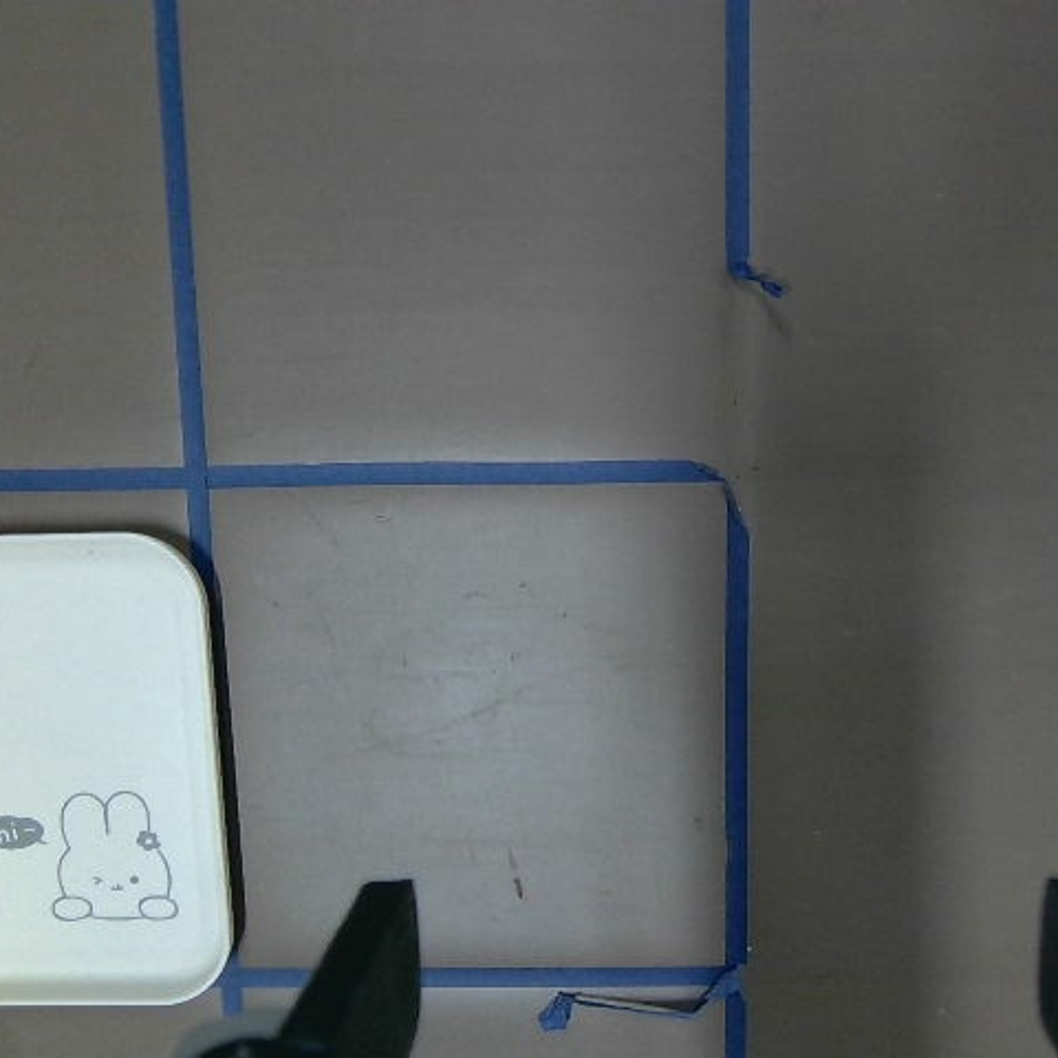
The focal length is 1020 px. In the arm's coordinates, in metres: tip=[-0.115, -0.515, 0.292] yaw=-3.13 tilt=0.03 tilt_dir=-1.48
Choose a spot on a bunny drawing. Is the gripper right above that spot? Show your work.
Bunny drawing: pixel (113, 871)
Where the gripper would land: (694, 604)
Gap right in the picture ≈ -0.274 m
Gap up in the picture ≈ -0.122 m
Picture right, in the arm's axes = (cos(yaw), sin(yaw)) = (cos(-3.13), sin(-3.13)) = (-1.000, -0.012)
Picture up, in the arm's axes = (-sin(yaw), cos(yaw)) = (0.012, -1.000)
Move = gap right × picture right + gap up × picture up = -0.274 × (-1.000, -0.012) + (-0.122) × (0.012, -1.000) = (0.273, 0.125) m
New position = tip + move = (-0.115, -0.515) + (0.273, 0.125) = (0.158, -0.390) m
Length of the move = √(0.273² + 0.125²) = 0.300 m
Lined up (within 0.02 m)? 0.300 ≥ 0.02, so no
